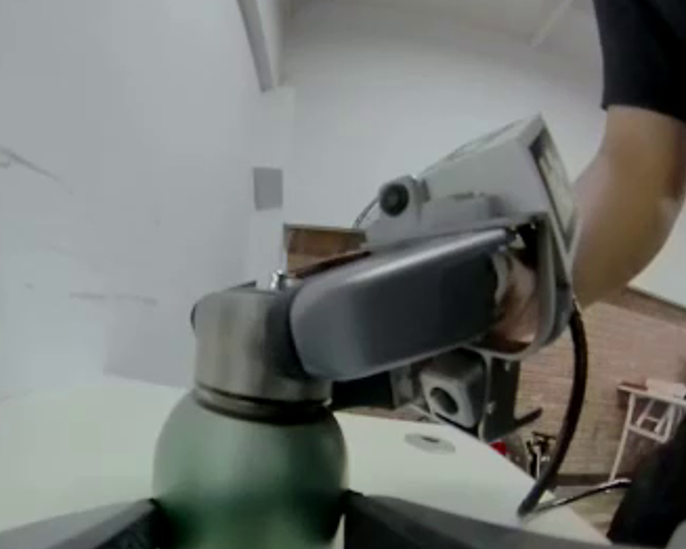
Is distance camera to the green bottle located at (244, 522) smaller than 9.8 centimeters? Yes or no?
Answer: yes
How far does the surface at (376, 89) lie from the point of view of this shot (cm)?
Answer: 185.1 centimeters
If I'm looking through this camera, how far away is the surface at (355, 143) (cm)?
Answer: 174.2 centimeters
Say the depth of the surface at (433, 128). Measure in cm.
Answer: 184.1 centimeters
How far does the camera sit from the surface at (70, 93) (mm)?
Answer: 304 millimeters
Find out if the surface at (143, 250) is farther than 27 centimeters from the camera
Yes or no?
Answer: yes
